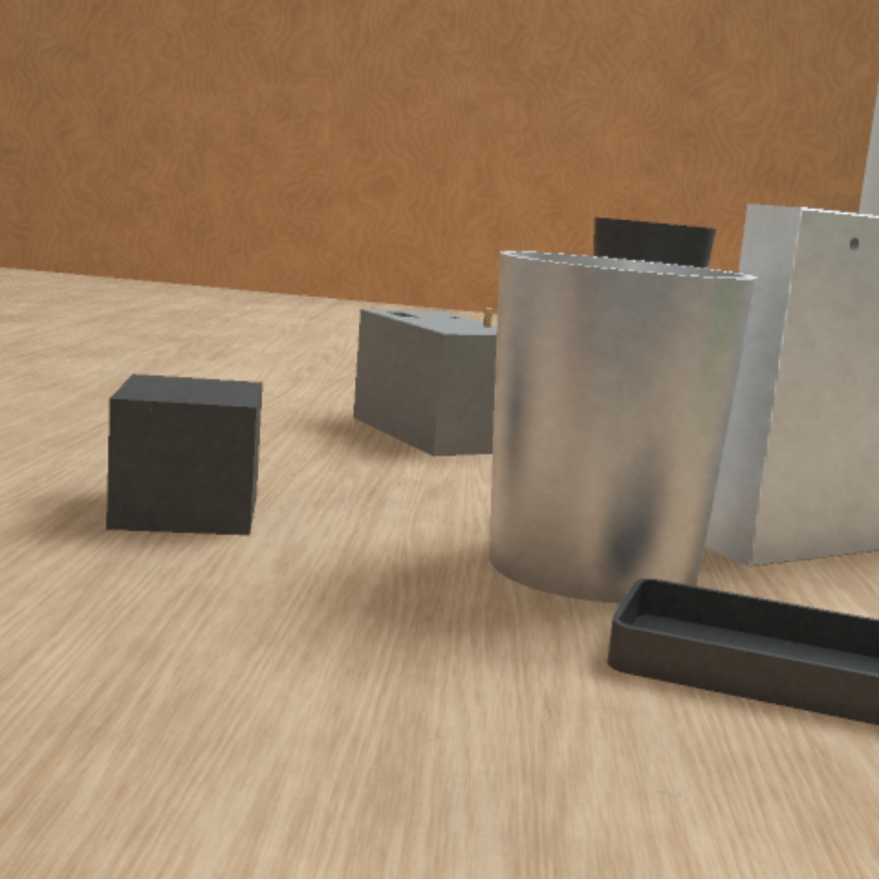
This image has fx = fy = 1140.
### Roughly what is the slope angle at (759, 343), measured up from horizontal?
90°

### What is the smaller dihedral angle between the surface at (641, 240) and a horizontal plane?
85°

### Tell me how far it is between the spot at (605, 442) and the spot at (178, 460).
0.142m

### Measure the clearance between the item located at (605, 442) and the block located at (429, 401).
0.097m

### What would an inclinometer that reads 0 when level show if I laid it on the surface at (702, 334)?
87°

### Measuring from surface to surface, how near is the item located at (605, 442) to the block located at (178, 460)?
0.078m

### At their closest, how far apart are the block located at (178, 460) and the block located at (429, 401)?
0.114m

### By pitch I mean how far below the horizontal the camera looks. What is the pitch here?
12°

